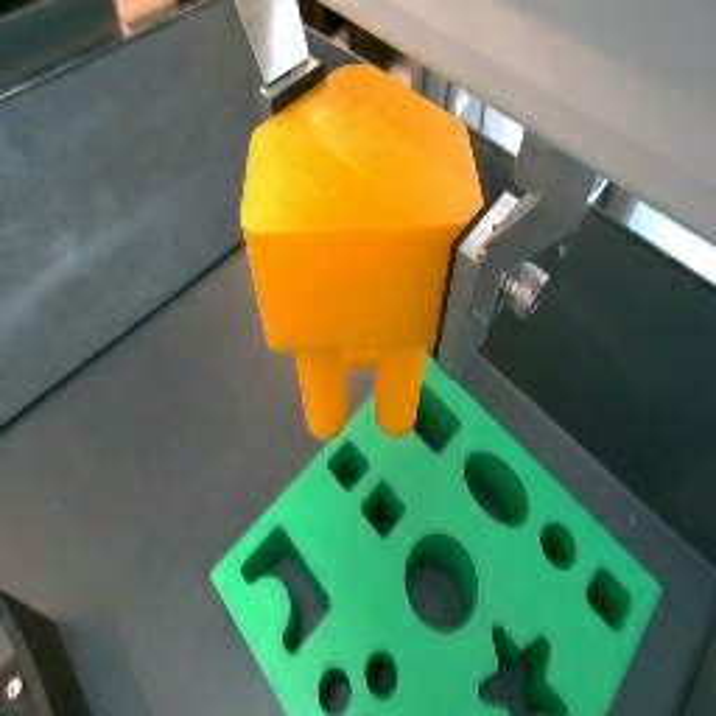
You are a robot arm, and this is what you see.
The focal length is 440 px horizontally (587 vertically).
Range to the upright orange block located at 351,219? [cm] about 11.3 cm
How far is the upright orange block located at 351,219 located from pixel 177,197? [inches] about 18.3 in
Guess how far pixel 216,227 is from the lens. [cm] about 55.2 cm
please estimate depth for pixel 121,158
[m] about 0.463 m
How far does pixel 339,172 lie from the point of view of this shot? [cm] about 12.1 cm
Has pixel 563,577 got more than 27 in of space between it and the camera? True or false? false
